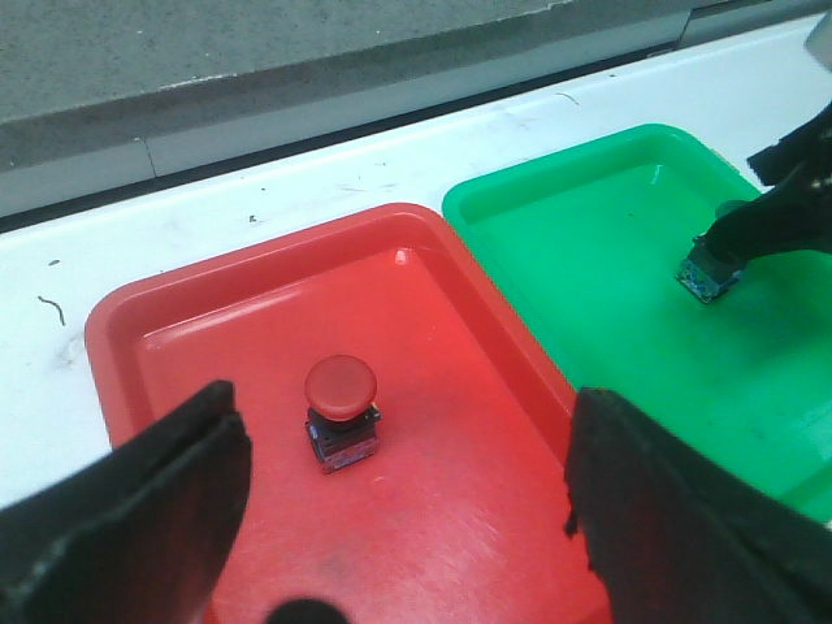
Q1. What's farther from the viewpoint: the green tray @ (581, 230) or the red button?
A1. green tray

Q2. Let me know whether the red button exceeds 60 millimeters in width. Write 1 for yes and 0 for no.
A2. 0

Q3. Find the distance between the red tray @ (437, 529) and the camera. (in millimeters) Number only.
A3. 368

